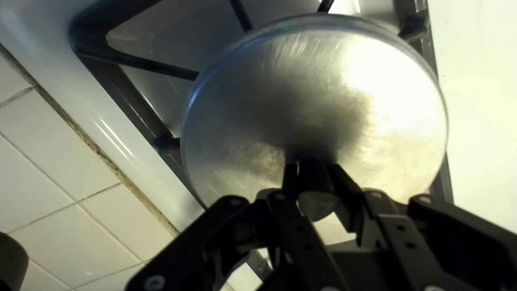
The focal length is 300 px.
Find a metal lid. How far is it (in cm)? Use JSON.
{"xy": [242, 121], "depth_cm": 15.7}
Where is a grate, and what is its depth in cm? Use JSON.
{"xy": [161, 68], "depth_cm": 22.0}
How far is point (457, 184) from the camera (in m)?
0.342
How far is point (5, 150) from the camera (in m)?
0.273
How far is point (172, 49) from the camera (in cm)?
24.6
